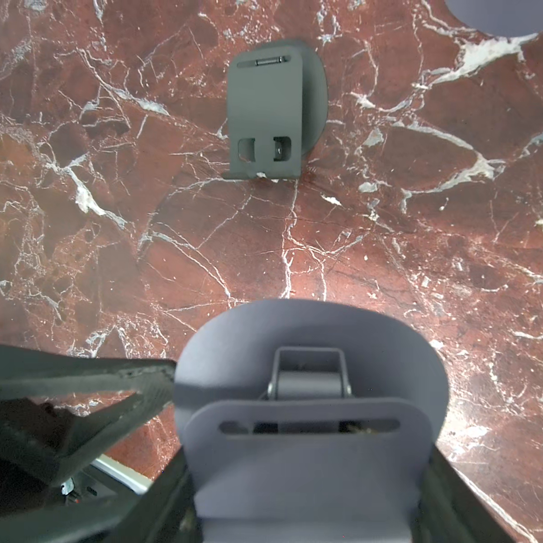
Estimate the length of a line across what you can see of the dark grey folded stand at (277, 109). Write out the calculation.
Actual size ~ 7.4 cm
Endpoints: (226, 107), (327, 112)
Apparent size = sqrt((327 - 226)**2 + (112 - 107)**2) = 101 px
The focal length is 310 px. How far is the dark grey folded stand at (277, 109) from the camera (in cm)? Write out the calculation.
Depth = focal length * actual size / apparent size = 310 * 7.4 / 101 = 22.7 cm
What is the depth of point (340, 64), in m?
0.218
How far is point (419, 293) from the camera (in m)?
0.218
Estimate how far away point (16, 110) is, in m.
0.317
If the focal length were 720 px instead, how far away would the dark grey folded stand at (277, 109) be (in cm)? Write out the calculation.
Depth = focal length * actual size / apparent size = 720 * 7.4 / 101 = 52.8 cm
